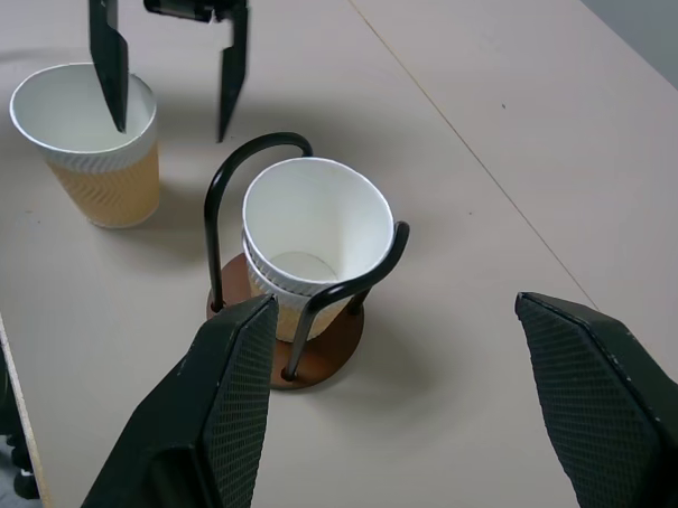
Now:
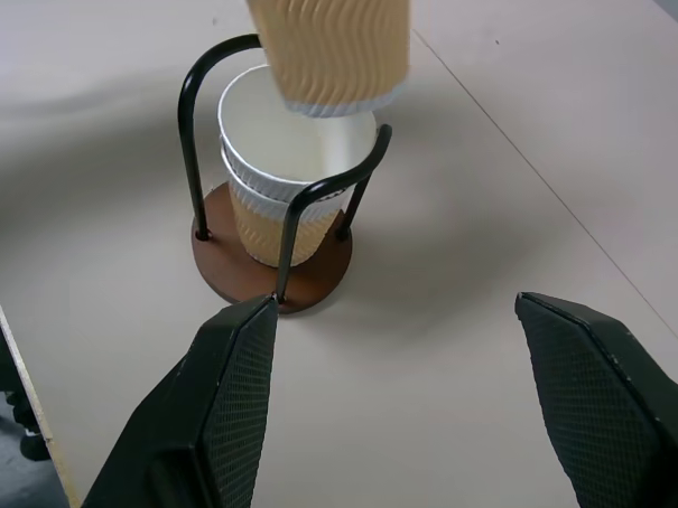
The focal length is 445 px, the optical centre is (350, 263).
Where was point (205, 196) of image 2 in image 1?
[222, 268]
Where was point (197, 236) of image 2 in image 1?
[212, 308]
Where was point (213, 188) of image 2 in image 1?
[230, 258]
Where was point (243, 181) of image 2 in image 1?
[262, 273]
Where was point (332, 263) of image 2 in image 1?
[343, 338]
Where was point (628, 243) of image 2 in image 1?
[640, 323]
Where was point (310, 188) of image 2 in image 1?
[329, 290]
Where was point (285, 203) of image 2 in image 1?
[301, 295]
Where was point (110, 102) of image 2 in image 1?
hidden
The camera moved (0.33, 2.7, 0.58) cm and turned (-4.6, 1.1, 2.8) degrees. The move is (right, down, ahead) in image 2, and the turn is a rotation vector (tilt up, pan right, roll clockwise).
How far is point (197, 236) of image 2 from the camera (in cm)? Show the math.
Same point in image 1: (212, 308)
Lens distortion: small
Without the rotation = (212, 308) rotated by (4.6, -1.1, -2.8) degrees = (205, 279)
Parallax in y = 279 − 236 = 43 px
Pixels from centre = 279 − 263 = 16 px
Depth = (focal length × move down − pixels from centre × move ahead) ÷ parallax = (445 × 2.7 − 16 × 0.58) ÷ 43 = (1201.5 − 9.28) ÷ 43 = 1192.22 ÷ 43 = 27.7 cm
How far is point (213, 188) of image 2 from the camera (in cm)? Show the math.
Same point in image 1: (230, 258)
Lens distortion: small
Without the rotation = (230, 258) rotated by (4.6, -1.1, -2.8) degrees = (219, 228)
Parallax in y = 228 − 188 = 40 px
Pixels from centre = 228 − 263 = -35 px
Depth = (focal length × move down − pixels from centre × move ahead) ÷ parallax = (445 × 2.7 − (-35) × 0.58) ÷ 40 = (1201.5 − (-20.3)) ÷ 40 = 1221.8 ÷ 40 = 30.5 cm
